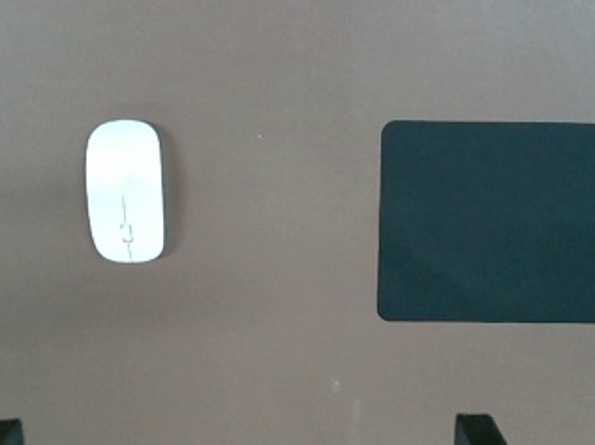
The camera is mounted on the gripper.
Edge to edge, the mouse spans 2.4 in.
